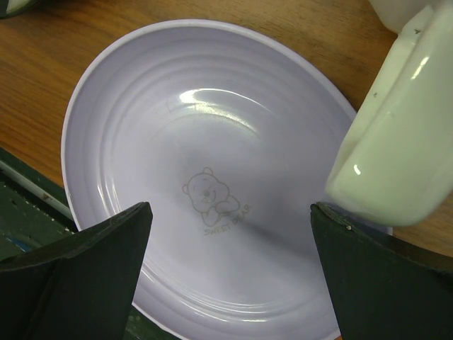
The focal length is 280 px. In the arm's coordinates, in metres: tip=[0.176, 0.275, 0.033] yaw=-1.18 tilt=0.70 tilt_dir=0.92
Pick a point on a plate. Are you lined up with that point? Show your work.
Plate: pixel (197, 118)
Spot straight below the gripper: (242, 196)
Gap right in the picture ≈ -0.028 m
Gap up in the picture ≈ 0.045 m
Picture right, in the arm's axes = (cos(yaw), sin(yaw)) = (cos(-1.18), sin(-1.18)) = (0.381, -0.925)
Picture up, in the arm's axes = (-sin(yaw), cos(yaw)) = (0.925, 0.381)
Move = gap right × picture right + gap up × picture up = -0.028 × (0.381, -0.925) + 0.045 × (0.925, 0.381) = (0.031, 0.043) m
Target = tip + move = (0.176, 0.275) + (0.031, 0.043) = (0.207, 0.318) m
Length of the move = √(0.031² + 0.043²) = 0.053 m
Lined up (within 0.02 m)? 0.053 ≥ 0.02, so no
